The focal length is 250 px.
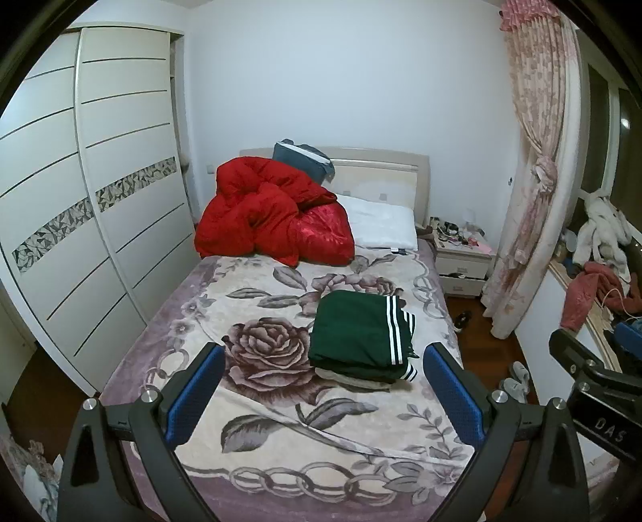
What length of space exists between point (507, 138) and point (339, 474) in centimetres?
225.3

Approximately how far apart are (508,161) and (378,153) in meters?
1.093

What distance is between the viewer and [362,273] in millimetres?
1305

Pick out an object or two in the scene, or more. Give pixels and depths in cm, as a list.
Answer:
- floral blanket (257, 437): 60.6 cm

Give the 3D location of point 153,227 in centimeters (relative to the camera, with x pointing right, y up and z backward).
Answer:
(-127.4, 35.8, -154.9)

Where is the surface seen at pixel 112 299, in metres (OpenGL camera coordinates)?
(-1.383, -0.165, -1.201)

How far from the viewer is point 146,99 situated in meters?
1.116

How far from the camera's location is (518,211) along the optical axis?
3.859ft

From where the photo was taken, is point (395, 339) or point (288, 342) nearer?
point (395, 339)

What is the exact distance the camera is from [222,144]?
173.4cm

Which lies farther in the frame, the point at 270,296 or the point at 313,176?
the point at 313,176

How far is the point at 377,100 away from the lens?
1.384 m

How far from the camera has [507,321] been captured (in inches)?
51.46

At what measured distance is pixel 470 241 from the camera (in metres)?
1.619

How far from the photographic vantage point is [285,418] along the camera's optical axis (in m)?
0.666

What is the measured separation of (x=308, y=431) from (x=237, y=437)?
21.9 cm

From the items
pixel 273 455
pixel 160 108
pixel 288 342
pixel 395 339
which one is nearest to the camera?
pixel 273 455

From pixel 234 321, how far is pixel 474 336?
1545mm
